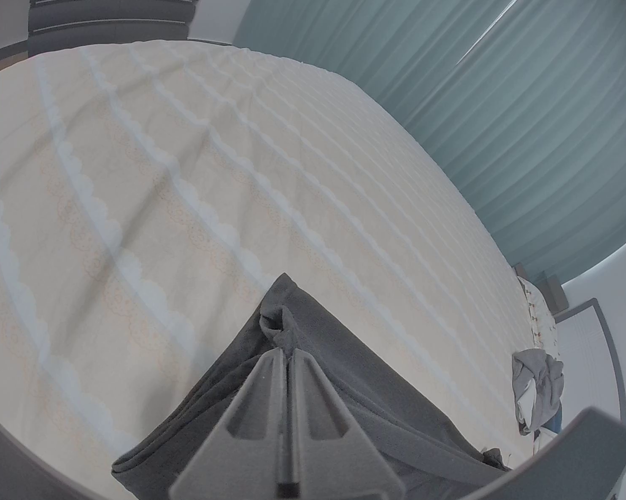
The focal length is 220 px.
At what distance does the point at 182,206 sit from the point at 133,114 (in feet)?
0.488

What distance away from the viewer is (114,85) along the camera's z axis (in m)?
0.162

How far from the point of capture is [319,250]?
230 mm

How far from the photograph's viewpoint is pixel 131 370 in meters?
0.094

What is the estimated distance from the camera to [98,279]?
0.329ft

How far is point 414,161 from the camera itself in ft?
2.214

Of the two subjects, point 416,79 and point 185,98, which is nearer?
point 185,98

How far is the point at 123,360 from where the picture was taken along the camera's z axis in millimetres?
94

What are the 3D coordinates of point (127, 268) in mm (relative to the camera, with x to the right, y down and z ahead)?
(-125, 14, 117)

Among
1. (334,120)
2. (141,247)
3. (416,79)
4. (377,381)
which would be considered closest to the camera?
(141,247)

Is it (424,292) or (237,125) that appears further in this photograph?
(424,292)

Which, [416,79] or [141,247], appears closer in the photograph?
[141,247]

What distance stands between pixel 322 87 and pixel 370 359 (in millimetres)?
706

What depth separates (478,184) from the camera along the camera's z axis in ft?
3.967

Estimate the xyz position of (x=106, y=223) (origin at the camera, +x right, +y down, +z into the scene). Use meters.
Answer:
(-0.147, -0.019, 0.115)

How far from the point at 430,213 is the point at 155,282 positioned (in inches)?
21.35

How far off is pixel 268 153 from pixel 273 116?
11.3 cm

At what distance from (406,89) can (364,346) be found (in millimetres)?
1541

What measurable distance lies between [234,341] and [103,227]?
12.5cm

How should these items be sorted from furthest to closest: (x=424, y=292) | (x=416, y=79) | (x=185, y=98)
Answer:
(x=416, y=79), (x=424, y=292), (x=185, y=98)

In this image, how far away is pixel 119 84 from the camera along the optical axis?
16.8 cm

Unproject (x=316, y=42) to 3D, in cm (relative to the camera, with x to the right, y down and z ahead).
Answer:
(7.0, -150.2, 120.6)

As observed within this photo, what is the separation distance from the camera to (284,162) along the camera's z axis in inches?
10.62
